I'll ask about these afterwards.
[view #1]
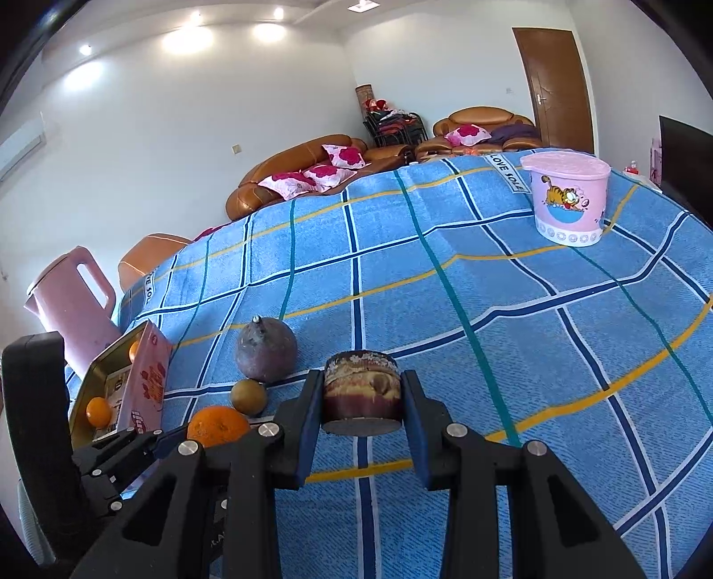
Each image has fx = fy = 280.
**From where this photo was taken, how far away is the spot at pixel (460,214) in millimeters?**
303 mm

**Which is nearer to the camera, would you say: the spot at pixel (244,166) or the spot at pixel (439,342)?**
the spot at pixel (439,342)

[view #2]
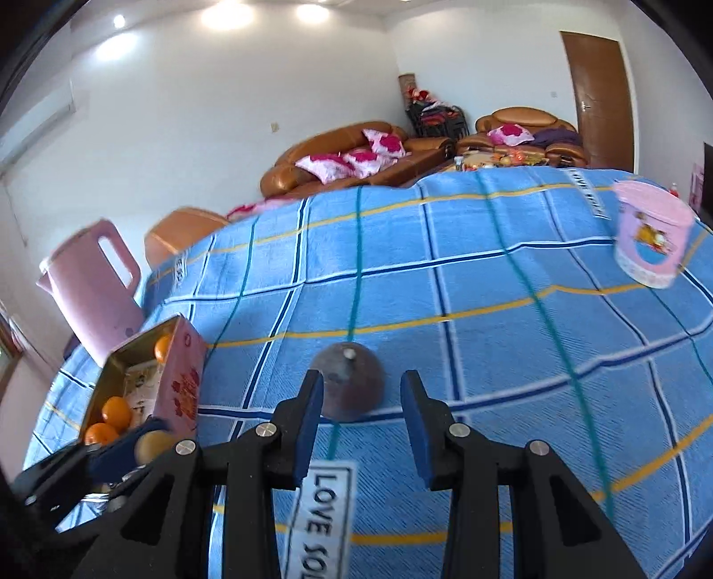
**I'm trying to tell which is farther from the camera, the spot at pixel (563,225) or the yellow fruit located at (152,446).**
the spot at pixel (563,225)

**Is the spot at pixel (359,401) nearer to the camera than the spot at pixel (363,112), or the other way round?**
the spot at pixel (359,401)

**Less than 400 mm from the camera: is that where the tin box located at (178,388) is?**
yes

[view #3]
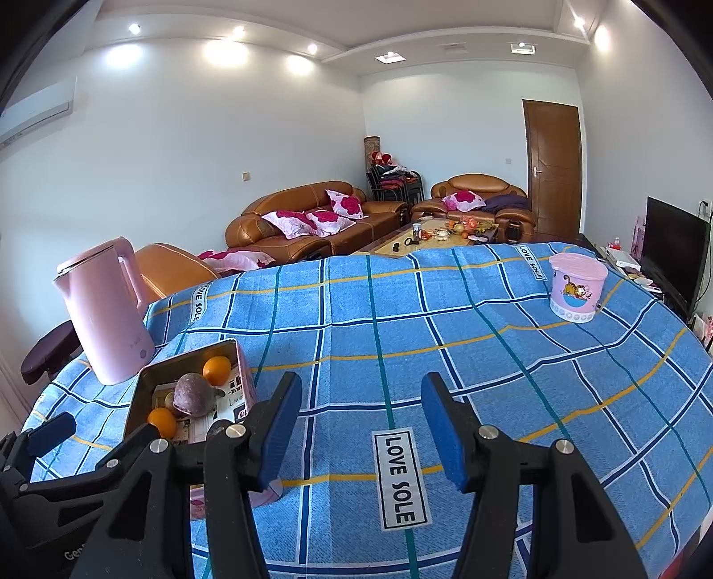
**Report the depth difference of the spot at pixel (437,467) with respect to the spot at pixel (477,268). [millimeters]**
-246 mm

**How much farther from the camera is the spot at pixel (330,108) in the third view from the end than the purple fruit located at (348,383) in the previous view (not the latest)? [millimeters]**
2857 mm

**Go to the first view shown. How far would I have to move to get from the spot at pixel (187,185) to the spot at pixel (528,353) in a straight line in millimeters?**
2678 mm

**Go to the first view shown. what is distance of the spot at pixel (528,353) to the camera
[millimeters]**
143 mm

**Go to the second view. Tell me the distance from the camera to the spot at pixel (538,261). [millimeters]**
219 mm

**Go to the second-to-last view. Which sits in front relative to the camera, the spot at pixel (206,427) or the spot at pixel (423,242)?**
the spot at pixel (206,427)

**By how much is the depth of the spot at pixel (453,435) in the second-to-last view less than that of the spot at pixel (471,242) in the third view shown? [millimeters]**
1637 mm

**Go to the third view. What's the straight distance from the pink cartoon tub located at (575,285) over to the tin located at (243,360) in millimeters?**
456 mm

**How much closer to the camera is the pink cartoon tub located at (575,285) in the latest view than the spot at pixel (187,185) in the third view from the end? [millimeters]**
1629 mm

